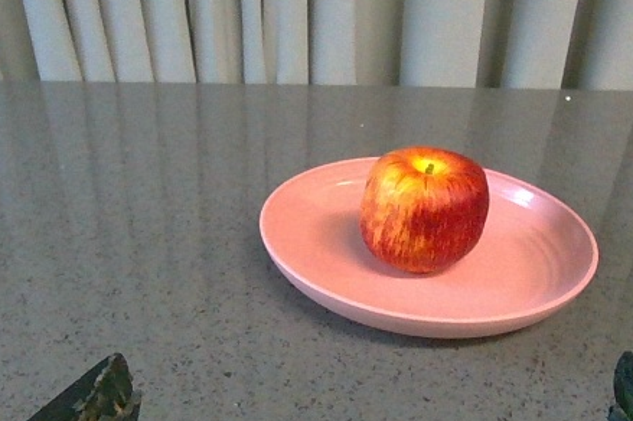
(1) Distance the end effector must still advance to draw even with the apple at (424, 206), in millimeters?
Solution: Roughly 186 millimeters ahead of the tips.
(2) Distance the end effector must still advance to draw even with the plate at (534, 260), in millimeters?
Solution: Roughly 214 millimeters ahead of the tips.
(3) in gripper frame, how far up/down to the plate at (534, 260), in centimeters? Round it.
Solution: The gripper's vertical error to the plate at (534, 260), expressed in its own frame, is 11 centimeters down.
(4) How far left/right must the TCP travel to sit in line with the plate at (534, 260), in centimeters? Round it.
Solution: 13 centimeters to the right to line up with the plate at (534, 260).
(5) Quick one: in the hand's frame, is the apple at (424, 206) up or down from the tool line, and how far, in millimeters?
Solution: The up/down offset of the apple at (424, 206) from the tool axis, in the gripper's frame, is 63 millimeters down.
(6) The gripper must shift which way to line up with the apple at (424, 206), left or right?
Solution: From what I can see, right.
